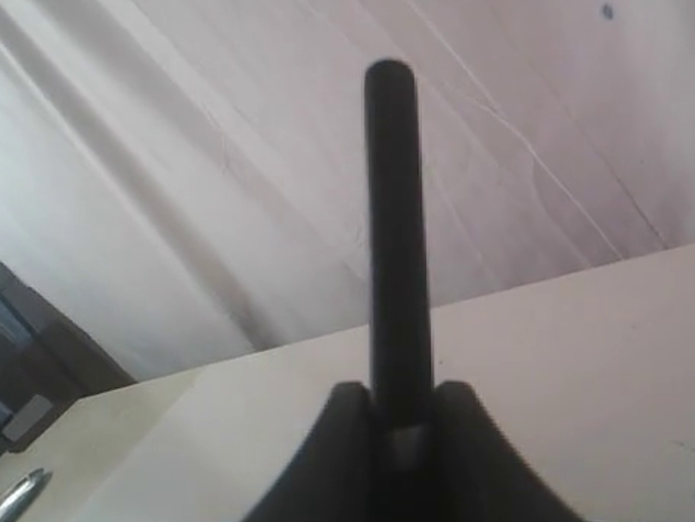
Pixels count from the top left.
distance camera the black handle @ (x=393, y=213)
118 mm

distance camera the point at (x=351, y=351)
813 mm

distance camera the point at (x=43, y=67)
1160 mm

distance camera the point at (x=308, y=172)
897 mm

